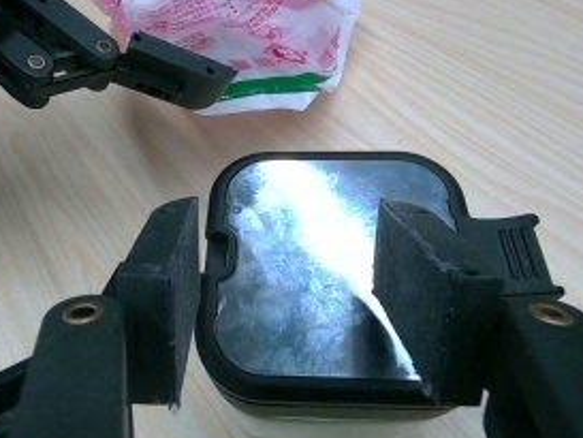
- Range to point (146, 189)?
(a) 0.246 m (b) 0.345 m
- a
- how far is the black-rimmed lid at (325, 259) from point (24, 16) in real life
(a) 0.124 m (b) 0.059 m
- a
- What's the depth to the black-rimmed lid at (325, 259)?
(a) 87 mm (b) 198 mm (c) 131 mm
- c
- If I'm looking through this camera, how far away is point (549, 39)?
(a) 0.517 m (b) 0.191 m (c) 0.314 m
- c
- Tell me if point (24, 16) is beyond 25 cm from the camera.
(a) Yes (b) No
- b
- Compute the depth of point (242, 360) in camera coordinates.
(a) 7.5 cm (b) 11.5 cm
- b
